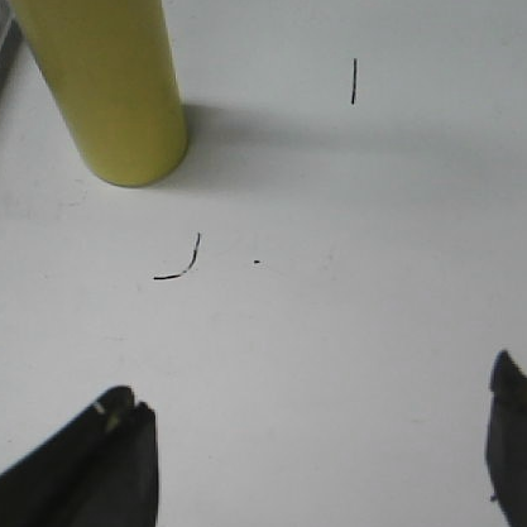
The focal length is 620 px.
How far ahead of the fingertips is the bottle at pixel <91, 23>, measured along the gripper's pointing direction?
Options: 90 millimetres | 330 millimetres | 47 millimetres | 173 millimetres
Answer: 173 millimetres
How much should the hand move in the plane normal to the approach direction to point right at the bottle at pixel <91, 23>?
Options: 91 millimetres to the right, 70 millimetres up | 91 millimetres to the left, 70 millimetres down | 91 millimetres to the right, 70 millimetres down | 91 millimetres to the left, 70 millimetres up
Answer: 91 millimetres to the left, 70 millimetres up
